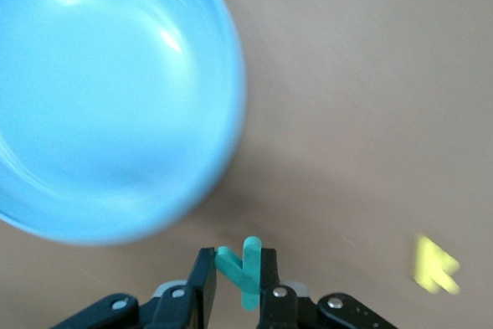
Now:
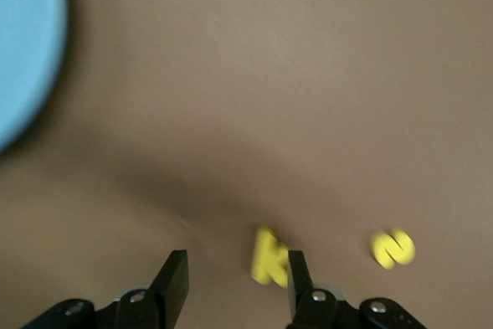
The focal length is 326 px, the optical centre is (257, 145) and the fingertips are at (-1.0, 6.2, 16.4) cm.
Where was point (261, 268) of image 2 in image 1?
[426, 275]
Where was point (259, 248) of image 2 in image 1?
[421, 256]
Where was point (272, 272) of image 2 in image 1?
[437, 278]
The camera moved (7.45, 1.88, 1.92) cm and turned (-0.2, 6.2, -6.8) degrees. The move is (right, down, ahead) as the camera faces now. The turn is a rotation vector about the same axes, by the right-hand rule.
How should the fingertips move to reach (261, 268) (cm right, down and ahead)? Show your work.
Match in image 1: (426, 275)
Lens distortion: small
Without the rotation = (426, 275) rotated by (0.2, -6.2, 6.8) degrees = (368, 284)
Parallax in x = 368 − 261 = 107 px
Pixels from centre = 368 − 257 = 111 px
Depth = (focal length × move right − pixels from centre × move ahead) ÷ parallax = (326 × 7.45 − 111 × 1.92) ÷ 107 = (2428.7 − 213.12) ÷ 107 = 2215.58 ÷ 107 = 20.7 cm
Right of the camera = (x − centre x) × depth ÷ focal length = (261 − 257) × 20.7 ÷ 326 = 0.3 cm
Down from the camera = (y − centre y) × depth ÷ focal length = (268 − 145) × 20.7 ÷ 326 = 7.8 cm
From the fingertips = (right, down, depth) − fingertips = (0.3, 7.8, 20.7) − (-1.0, 6.2, 16.4) = (1.3, 1.6, 4.3) cm
Would closing now pinch that exact spot? no
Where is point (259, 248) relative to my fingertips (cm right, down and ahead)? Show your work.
Match in image 1: (421, 256)
Lens distortion: small
Without the rotation = (421, 256) rotated by (0.2, -6.2, 6.8) degrees = (366, 266)
Parallax in x = 366 − 259 = 107 px
Pixels from centre = 366 − 257 = 109 px
Depth = (focal length × move right − pixels from centre × move ahead) ÷ parallax = (326 × 7.45 − 109 × 1.92) ÷ 107 = (2428.7 − 209.28) ÷ 107 = 2219.42 ÷ 107 = 20.7 cm
Right of the camera = (x − centre x) × depth ÷ focal length = (259 − 257) × 20.7 ÷ 326 = 0.1 cm
Down from the camera = (y − centre y) × depth ÷ focal length = (248 − 145) × 20.7 ÷ 326 = 6.5 cm
From the fingertips = (right, down, depth) − fingertips = (0.1, 6.5, 20.7) − (-1.0, 6.2, 16.4) = (1.1, 0.3, 4.3) cm
Would closing now pinch that exact spot? no
